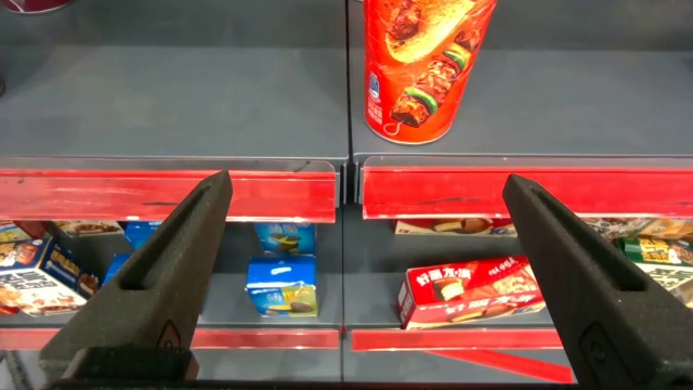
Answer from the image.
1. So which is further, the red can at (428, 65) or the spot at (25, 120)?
the spot at (25, 120)
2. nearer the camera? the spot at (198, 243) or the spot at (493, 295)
the spot at (198, 243)
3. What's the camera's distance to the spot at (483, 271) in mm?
493 mm
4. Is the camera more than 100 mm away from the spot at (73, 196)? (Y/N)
Y
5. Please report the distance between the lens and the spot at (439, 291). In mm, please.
482 mm
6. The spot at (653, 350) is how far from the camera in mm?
64 mm
